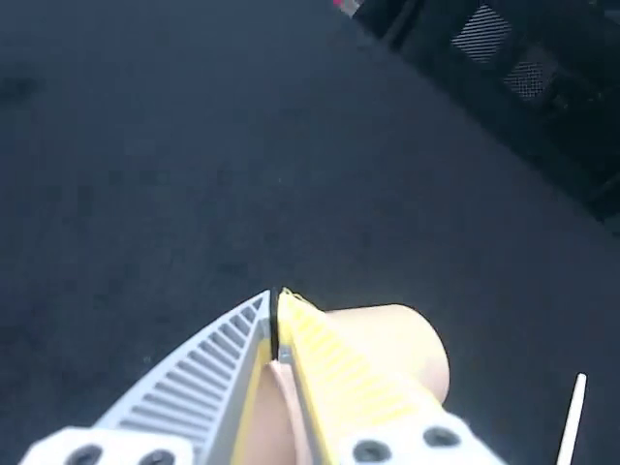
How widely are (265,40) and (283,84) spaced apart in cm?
5.1

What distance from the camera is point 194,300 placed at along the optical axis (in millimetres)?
222

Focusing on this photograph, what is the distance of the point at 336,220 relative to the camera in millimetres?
285

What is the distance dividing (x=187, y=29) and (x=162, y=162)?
13.3 centimetres

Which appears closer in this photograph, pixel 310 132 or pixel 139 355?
pixel 139 355

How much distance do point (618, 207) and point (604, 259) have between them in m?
0.273

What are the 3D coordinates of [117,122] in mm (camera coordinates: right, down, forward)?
(-110, -63, 267)

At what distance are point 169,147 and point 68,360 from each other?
0.134 m

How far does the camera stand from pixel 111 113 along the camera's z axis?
26.9cm

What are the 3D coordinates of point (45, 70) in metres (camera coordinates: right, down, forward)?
(-0.155, -0.095, 0.269)

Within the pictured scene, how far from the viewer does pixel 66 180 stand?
23.4 cm

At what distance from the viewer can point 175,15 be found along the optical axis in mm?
340

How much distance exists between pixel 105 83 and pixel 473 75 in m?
0.519

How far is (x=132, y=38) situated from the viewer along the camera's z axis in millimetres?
310

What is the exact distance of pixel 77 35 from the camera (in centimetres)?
29.4

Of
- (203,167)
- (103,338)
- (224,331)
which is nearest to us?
(224,331)

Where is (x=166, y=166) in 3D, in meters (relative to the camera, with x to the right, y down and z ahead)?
(-0.079, -0.036, 0.262)

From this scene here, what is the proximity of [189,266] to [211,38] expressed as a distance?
0.653 feet

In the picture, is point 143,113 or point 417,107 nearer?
point 143,113

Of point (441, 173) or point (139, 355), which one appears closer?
point (139, 355)

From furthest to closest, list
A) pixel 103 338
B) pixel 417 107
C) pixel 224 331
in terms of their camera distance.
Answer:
1. pixel 417 107
2. pixel 103 338
3. pixel 224 331

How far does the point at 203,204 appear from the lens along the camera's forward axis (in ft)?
0.839

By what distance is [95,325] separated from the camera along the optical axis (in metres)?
0.200
